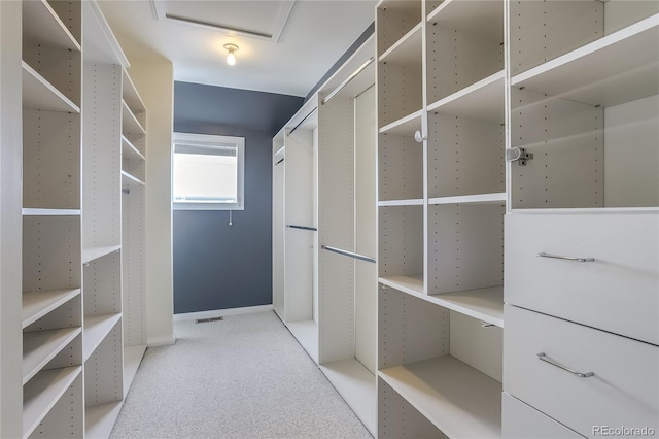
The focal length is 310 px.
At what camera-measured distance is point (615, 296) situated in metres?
0.66

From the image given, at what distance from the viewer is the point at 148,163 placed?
2.97m

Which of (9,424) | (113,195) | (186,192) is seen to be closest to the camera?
(9,424)

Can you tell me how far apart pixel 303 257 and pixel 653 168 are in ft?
9.98

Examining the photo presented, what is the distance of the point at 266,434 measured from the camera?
5.81 feet

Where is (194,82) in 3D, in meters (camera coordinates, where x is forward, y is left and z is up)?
(3.39, 1.48, 1.49)

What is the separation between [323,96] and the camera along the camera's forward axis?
2.50 m

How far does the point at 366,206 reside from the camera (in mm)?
2520

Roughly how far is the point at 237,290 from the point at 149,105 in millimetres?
2292

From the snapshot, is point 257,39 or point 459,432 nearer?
point 459,432

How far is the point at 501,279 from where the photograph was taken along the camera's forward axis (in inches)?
54.9

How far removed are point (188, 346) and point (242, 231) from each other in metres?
1.50

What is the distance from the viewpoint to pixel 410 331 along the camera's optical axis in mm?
1629

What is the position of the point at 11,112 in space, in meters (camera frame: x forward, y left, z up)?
(0.66, 0.67, 0.23)

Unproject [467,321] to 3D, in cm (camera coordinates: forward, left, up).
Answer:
(158, -71, -52)

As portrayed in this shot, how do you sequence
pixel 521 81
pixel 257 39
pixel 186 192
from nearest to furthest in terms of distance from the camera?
pixel 521 81 → pixel 257 39 → pixel 186 192

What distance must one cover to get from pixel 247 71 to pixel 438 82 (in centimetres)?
244

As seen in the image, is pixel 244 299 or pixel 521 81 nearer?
pixel 521 81

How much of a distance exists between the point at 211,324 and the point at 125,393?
147cm

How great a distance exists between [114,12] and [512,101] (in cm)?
271

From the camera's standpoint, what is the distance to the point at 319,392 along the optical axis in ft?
7.20

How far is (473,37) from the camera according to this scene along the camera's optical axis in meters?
1.33

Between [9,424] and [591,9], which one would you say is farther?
[591,9]
